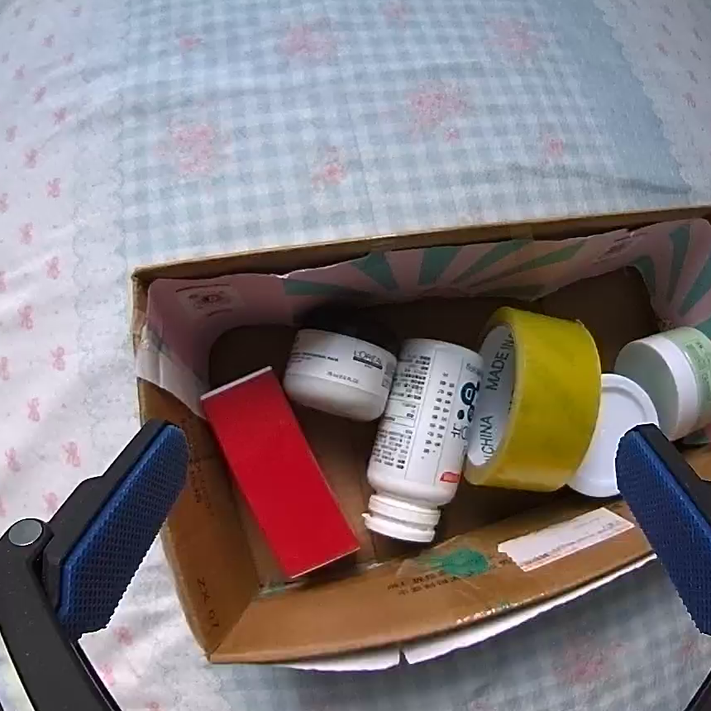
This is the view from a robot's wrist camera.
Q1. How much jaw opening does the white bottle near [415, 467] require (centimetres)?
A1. 4.6 cm

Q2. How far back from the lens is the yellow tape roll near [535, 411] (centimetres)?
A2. 21.6 cm

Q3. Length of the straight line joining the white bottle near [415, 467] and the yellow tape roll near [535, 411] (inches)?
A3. 2.7 in

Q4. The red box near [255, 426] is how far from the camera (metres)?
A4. 0.239 m

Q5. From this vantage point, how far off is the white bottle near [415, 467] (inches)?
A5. 9.6 in

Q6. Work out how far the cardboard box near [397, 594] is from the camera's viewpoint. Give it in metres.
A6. 0.208 m

